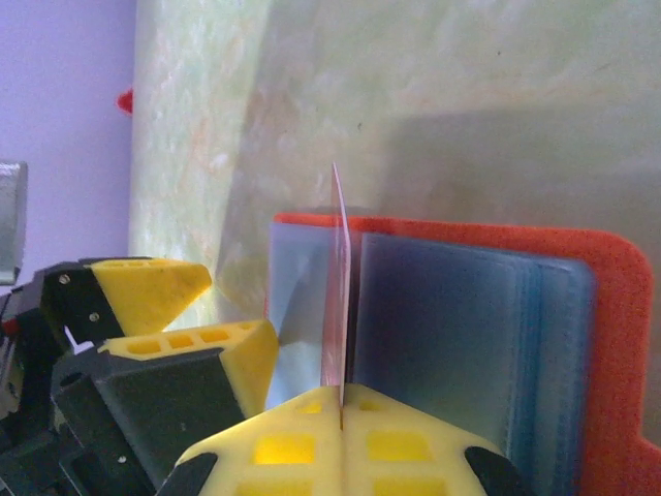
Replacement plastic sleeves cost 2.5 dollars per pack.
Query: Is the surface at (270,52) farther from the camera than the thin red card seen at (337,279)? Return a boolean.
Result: true
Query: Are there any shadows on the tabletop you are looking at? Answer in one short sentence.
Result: Yes, soft shadows fall across the tabletop.
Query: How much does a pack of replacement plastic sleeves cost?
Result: 2.5 dollars per pack
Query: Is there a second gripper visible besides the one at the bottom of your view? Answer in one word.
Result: Yes
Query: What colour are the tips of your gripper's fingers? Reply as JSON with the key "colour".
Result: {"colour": "yellow"}
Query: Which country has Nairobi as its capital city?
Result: Kenya
